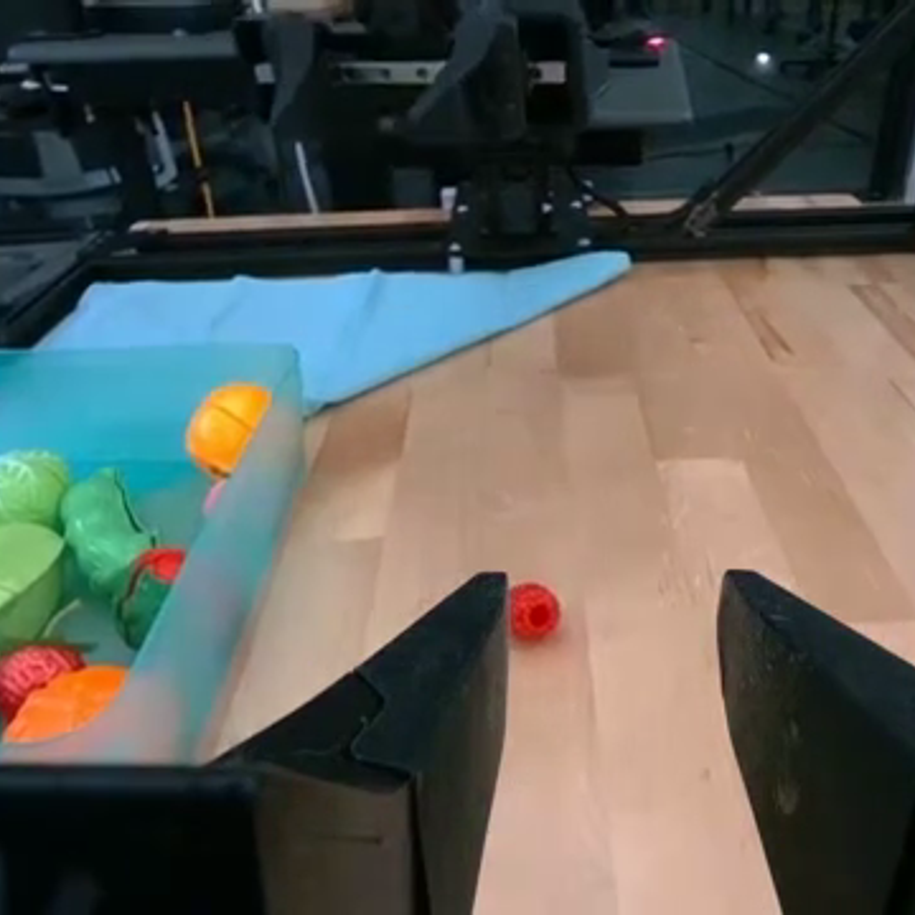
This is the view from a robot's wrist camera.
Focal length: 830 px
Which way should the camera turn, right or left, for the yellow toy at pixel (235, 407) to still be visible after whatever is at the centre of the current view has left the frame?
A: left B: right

A

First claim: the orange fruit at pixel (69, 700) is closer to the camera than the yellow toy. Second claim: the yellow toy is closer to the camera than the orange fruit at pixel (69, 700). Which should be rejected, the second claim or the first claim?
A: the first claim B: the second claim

B

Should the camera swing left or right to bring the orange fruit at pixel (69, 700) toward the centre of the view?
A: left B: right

A

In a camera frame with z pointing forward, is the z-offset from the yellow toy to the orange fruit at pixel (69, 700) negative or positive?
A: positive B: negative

B

